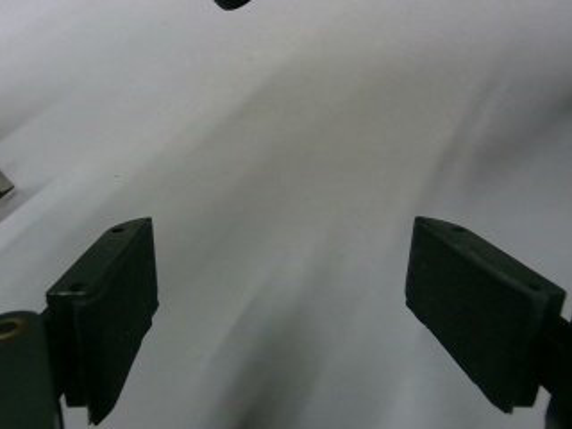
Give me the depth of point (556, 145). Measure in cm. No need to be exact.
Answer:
20 cm.
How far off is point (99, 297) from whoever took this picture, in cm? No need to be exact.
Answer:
Roughly 6 cm from the viewpoint.
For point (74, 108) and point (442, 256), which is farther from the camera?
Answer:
Point (74, 108), I'd say.
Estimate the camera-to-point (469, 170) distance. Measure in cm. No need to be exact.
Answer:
19 cm or so.
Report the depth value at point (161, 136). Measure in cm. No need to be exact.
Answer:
20 cm, roughly.
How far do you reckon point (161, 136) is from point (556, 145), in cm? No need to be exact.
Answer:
I get 20 cm.
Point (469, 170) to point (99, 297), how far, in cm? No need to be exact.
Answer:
They're about 17 cm apart.
